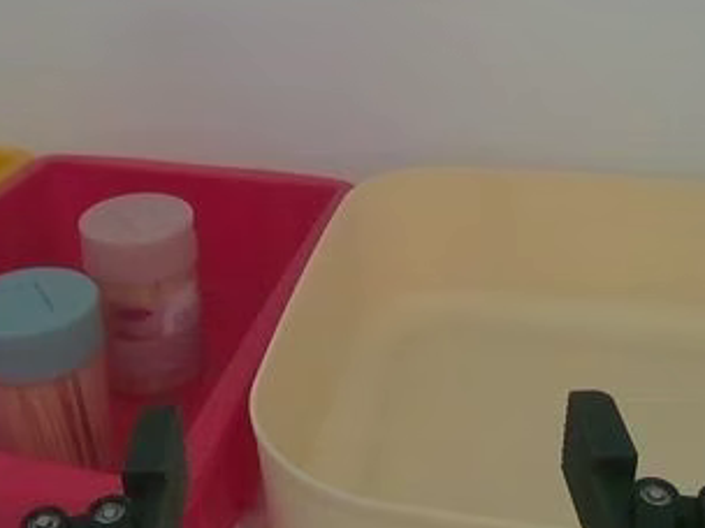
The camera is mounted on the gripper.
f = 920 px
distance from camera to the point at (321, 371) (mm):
356
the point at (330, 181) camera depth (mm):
423
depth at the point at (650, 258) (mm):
416
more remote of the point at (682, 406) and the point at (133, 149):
point at (133, 149)
